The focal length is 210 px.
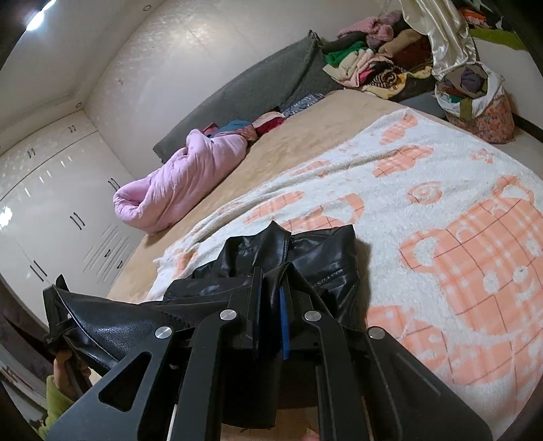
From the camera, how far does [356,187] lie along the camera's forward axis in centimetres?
39.3

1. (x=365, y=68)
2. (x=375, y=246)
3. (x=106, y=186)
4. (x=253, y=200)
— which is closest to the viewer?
(x=375, y=246)

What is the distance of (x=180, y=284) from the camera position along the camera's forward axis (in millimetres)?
439

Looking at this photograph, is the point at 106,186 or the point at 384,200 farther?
the point at 106,186

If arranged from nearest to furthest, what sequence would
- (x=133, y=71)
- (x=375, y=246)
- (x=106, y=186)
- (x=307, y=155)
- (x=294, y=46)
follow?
(x=375, y=246) → (x=307, y=155) → (x=294, y=46) → (x=133, y=71) → (x=106, y=186)

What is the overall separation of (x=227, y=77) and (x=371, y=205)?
2107 mm

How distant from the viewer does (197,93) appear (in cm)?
183.1

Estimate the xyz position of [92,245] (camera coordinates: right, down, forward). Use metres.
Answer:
(-1.992, 0.253, 1.689)

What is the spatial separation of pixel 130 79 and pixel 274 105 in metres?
1.906

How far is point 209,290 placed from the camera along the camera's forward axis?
1.193 ft

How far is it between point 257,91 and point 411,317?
2.019m

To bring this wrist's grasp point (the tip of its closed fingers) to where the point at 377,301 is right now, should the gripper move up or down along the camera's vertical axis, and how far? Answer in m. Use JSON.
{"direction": "down", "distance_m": 0.056}

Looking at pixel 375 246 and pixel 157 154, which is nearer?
pixel 375 246

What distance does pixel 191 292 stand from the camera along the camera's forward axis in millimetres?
391

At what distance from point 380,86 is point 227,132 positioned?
3.673ft

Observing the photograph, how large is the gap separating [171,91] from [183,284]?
2321mm

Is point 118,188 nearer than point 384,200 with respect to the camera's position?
No

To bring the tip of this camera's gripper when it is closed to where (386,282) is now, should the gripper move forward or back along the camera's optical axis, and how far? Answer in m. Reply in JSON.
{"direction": "forward", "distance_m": 0.090}

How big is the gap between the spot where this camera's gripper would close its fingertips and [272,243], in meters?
0.244

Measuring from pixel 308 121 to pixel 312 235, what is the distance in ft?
3.109

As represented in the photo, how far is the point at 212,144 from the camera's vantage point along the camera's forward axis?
1132mm

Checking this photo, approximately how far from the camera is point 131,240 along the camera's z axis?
7.245 ft

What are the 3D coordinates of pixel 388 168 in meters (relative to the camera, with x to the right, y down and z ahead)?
(0.242, -0.112, 0.369)

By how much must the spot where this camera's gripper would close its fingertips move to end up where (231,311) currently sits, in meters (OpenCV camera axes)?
(-0.017, 0.000, -0.050)

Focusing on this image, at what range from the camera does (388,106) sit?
2.040ft

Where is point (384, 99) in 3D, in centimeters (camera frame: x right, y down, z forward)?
(49.9, -54.1, 69.8)

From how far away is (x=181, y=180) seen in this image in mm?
1024
